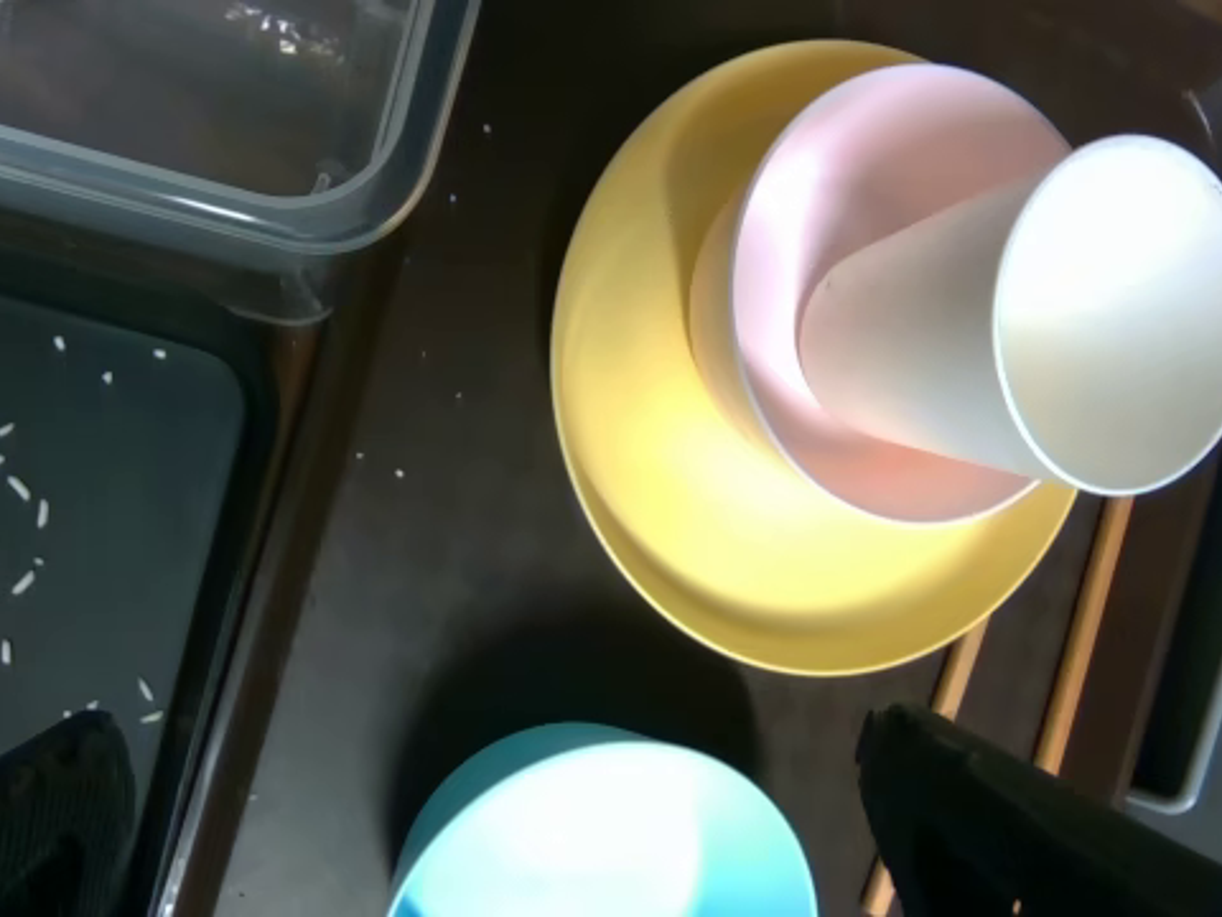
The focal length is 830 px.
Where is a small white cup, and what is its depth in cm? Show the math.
Position in the image: (1029, 334)
Endpoints: (978, 198), (1111, 492)
Size in pixels = sqrt((1111 - 978)^2 + (492 - 198)^2) = 323 px
Physical size ≈ 7.3 cm
Distance = focal length * physical size / size in pixels = 830 * 7.3 / 323 = 18.8 cm
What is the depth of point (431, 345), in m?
0.23
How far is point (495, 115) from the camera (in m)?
0.24
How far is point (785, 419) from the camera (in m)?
0.25
